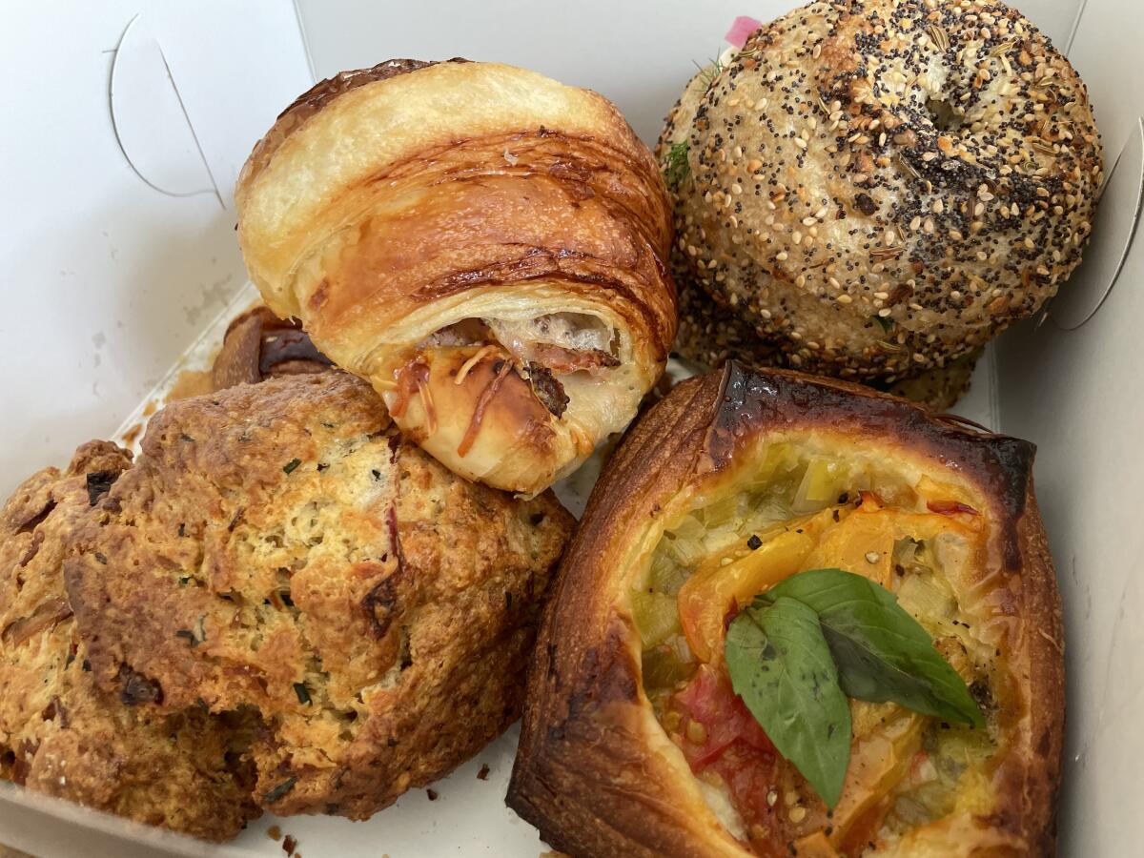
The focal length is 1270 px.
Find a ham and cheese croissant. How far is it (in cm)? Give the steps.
Position in the image: (469, 255)
Edges: (294, 104), (637, 402)
Apparent span = √((637 - 294)² + (402 - 104)²) = 454 px
Physical span ≈ 9.3 cm
Depth = focal length × physical span / apparent span = 1270 × 9.3 / 454 = 26.0 cm
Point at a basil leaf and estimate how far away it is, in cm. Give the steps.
Position in the image: (880, 644)
Edges: (793, 576), (980, 726)
Apparent span = √((980 - 793)² + (726 - 576)²) = 240 px
Physical span ≈ 4.5 cm
Depth = focal length × physical span / apparent span = 1270 × 4.5 / 240 = 23.8 cm
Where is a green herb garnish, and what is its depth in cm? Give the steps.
Position in the image: (834, 664)
Edges: (725, 651), (967, 687)
Apparent span = √((967 - 725)² + (687 - 651)²) = 245 px
Physical span ≈ 4.5 cm
Depth = focal length × physical span / apparent span = 1270 × 4.5 / 245 = 23.3 cm
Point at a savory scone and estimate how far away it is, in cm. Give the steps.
Position in the image: (314, 588)
Edges: (101, 499), (520, 677)
Apparent span = √((520 - 101)² + (677 - 499)²) = 455 px
Physical span ≈ 9.1 cm
Depth = focal length × physical span / apparent span = 1270 × 9.1 / 455 = 25.4 cm
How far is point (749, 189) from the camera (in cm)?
28.8
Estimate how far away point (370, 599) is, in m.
0.245
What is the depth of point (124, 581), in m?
0.256
